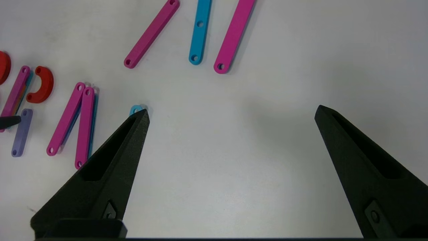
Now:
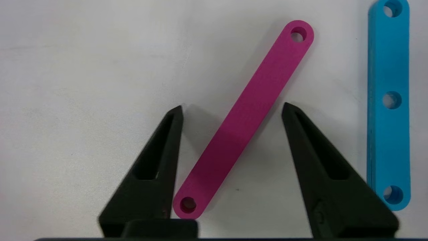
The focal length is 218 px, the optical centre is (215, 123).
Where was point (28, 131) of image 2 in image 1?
[85, 42]
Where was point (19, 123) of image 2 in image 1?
[83, 40]
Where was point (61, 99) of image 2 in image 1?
[96, 31]
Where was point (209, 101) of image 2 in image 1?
[141, 30]
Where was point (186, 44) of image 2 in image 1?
[137, 10]
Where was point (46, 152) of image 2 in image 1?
[90, 49]
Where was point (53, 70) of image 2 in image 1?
[96, 21]
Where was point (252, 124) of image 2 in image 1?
[150, 35]
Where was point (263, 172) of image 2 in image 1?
[155, 54]
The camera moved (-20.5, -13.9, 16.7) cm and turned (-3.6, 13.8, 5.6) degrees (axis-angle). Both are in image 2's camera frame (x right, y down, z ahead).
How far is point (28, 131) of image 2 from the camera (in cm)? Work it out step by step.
Same point in image 1: (85, 42)
Lens distortion: small
Corrected for the turn = (85, 42) rotated by (3.6, -13.8, -5.6) degrees = (-16, 26)
Disparity in y = 26 - 131 = -105 px
Pixels from centre = 26 - 123 = -97 px
Depth = (focal length * move down - pixels from centre * move ahead) / disparity = (218 * (-13.9) - (-97) * 16.7) / (-105) = (-3030.2 - (-1619.9)) / (-105) = -1410.3 / (-105) = 13.4 cm
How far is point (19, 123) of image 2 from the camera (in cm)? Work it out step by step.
Same point in image 1: (83, 40)
Lens distortion: small
Corrected for the turn = (83, 40) rotated by (3.6, -13.8, -5.6) degrees = (-20, 23)
Disparity in y = 23 - 123 = -100 px
Pixels from centre = 23 - 123 = -100 px
Depth = (focal length * move down - pixels from centre * move ahead) / disparity = (218 * (-13.9) - (-100) * 16.7) / (-100) = (-3030.2 - (-1670)) / (-100) = -1360.2 / (-100) = 13.6 cm
